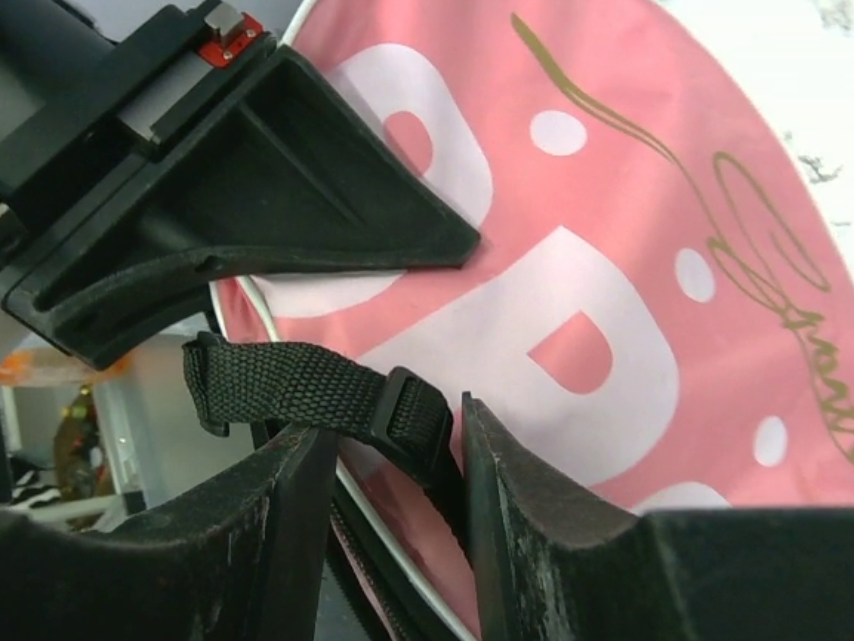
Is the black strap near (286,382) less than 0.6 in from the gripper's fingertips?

no

